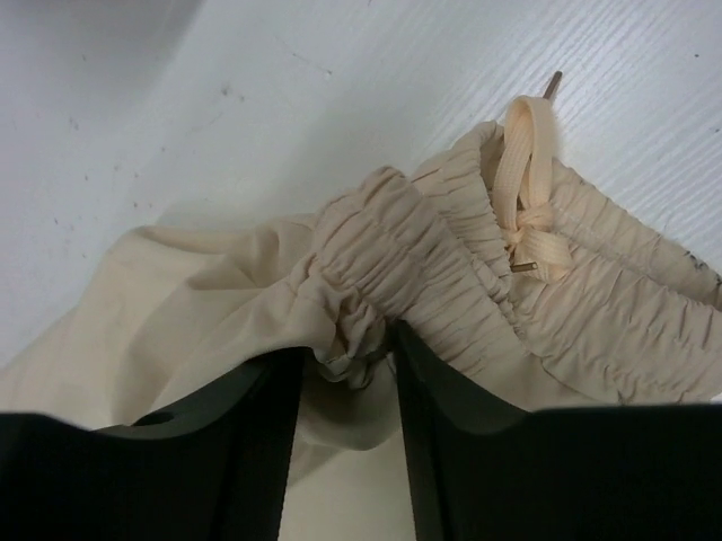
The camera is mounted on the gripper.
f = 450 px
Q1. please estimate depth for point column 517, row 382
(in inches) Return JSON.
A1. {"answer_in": 6.1}

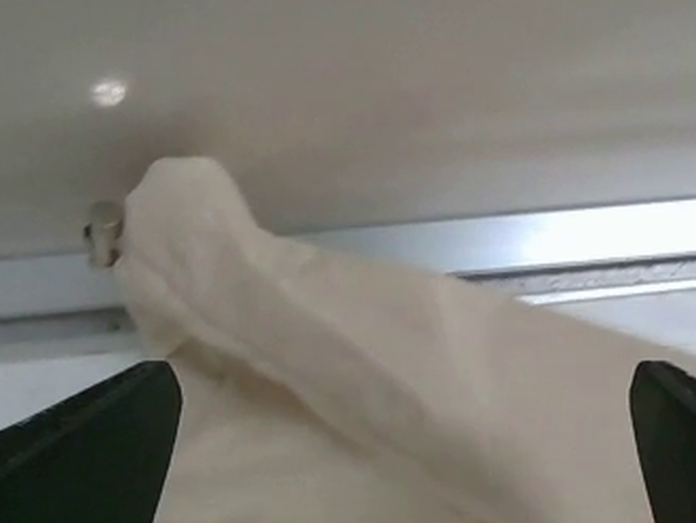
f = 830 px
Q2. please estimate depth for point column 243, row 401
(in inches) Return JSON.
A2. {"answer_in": 10.2}

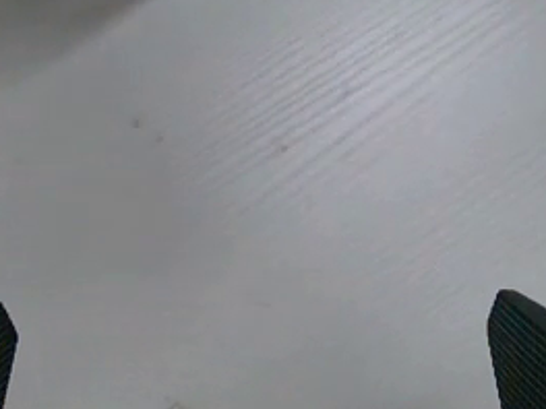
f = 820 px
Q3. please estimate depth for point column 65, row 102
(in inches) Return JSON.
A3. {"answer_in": 14.7}

